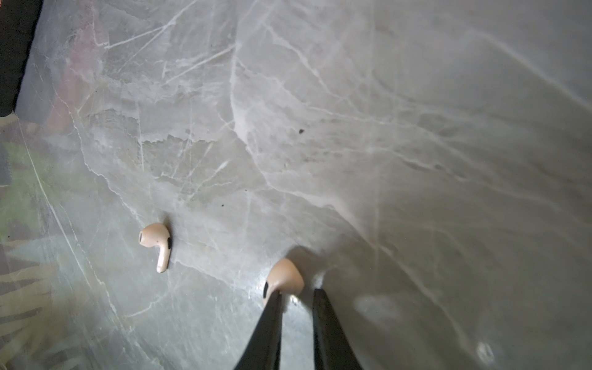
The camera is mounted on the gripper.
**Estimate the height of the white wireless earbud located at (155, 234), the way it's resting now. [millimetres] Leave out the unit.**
16

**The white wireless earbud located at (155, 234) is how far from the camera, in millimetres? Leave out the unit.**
138

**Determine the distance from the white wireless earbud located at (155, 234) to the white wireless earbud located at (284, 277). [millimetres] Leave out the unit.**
96

